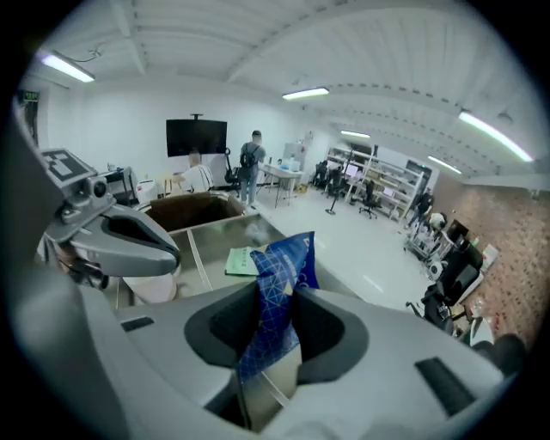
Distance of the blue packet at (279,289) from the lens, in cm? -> Relative to the camera, the blue packet at (279,289) sits at a depth of 8.7 cm.
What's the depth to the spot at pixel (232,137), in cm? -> The spot at pixel (232,137) is at a depth of 285.0 cm.
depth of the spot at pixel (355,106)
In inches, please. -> From where the picture was taken, the spot at pixel (355,106) is about 94.0 in away.
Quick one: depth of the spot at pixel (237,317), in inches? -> The distance between the lens and the spot at pixel (237,317) is 2.9 in.
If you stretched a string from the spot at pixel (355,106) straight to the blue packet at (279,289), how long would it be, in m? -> Going straight from the spot at pixel (355,106) to the blue packet at (279,289) covers 4.204 m.
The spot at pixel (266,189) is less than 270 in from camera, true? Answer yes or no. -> Yes.
